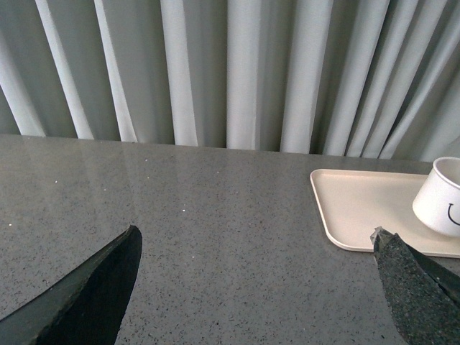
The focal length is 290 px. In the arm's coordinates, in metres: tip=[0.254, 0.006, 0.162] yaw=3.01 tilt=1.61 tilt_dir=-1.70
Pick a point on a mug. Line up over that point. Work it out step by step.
Mug: pixel (436, 201)
Where the gripper would land: below the picture
Error right in the picture ≈ 0.283 m
Error up in the picture ≈ 0.253 m
Picture right, in the arm's axes = (cos(yaw), sin(yaw)) = (cos(3.01), sin(3.01)) = (-0.991, 0.131)
Picture up, in the arm's axes = (-sin(yaw), cos(yaw)) = (-0.131, -0.991)
Move = error right × picture right + error up × picture up = 0.283 × (-0.991, 0.131) + 0.253 × (-0.131, -0.991) = (-0.314, -0.214) m
New position = tip + move = (0.254, 0.006) + (-0.314, -0.214) = (-0.060, -0.208) m
Distance to move = √((-0.314)² + (-0.214)²) = 0.380 m
Lined up already (within 0.02 m)? 0.380 ≥ 0.02, so no
